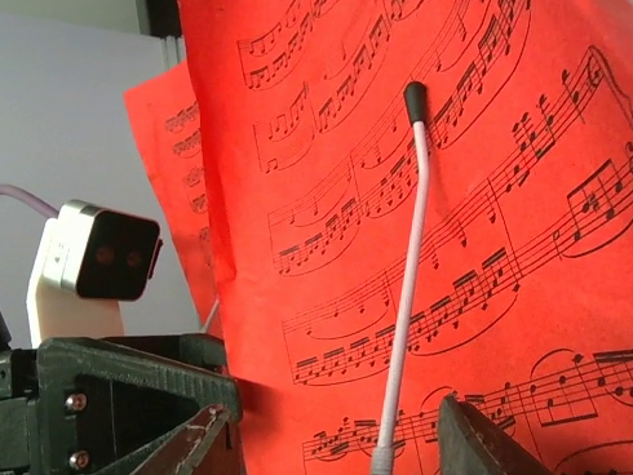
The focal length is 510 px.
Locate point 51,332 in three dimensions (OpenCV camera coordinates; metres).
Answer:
(-0.117, 0.042, 0.225)

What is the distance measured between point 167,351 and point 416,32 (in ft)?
0.620

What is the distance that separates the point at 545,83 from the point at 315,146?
0.096 metres

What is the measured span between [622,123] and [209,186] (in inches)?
6.30

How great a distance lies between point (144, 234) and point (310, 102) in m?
0.112

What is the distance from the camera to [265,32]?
220 millimetres

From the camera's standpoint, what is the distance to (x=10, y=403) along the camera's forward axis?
196 millimetres

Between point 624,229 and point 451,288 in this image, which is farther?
point 451,288

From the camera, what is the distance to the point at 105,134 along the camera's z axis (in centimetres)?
85.5

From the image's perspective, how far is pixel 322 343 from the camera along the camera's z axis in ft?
0.572

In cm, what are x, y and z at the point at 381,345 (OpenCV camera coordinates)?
(2.0, 3.4, 15.6)

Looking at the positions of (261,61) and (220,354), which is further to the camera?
(220,354)

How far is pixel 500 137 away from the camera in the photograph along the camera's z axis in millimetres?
122

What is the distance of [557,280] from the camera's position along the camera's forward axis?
0.348 feet

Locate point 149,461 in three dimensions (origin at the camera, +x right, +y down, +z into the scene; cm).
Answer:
(-2.3, 3.1, 6.9)

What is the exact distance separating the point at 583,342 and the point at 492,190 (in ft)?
0.136

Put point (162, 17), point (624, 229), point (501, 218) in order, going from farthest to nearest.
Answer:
1. point (162, 17)
2. point (501, 218)
3. point (624, 229)

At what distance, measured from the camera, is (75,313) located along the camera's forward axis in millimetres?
235

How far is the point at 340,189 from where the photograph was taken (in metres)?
0.179

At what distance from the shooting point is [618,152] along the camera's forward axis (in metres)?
0.098

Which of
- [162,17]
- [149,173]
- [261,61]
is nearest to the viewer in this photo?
[261,61]

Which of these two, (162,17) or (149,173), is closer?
(149,173)

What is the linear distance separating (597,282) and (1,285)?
0.807 meters
